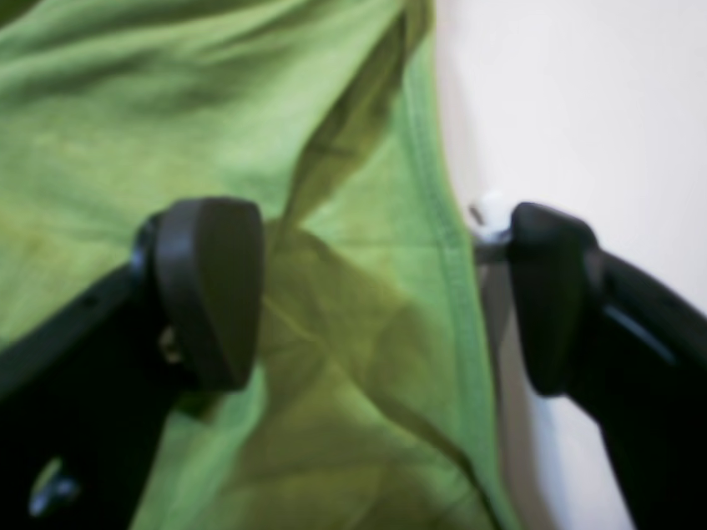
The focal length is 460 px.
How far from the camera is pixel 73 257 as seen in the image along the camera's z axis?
0.353 ft

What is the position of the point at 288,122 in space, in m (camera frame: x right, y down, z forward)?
(-0.014, -0.030, 0.099)

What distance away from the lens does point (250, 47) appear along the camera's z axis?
0.101 metres

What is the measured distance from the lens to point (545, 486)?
11.2 cm

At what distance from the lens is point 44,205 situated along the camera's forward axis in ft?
0.359

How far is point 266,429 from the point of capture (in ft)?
0.330

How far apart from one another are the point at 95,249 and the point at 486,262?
0.088 m

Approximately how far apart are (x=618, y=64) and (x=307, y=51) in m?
0.077

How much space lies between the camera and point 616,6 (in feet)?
0.362

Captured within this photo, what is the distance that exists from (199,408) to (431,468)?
53mm

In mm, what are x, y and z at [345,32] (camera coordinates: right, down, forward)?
(-1, -50, 98)

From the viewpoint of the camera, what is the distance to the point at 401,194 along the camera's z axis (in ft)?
0.333

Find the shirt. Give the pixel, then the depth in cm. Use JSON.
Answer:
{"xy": [98, 134], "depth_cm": 10.8}

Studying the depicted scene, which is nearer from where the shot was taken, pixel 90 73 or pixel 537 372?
pixel 537 372

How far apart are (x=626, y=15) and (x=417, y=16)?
0.053 meters

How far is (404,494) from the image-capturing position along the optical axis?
98mm
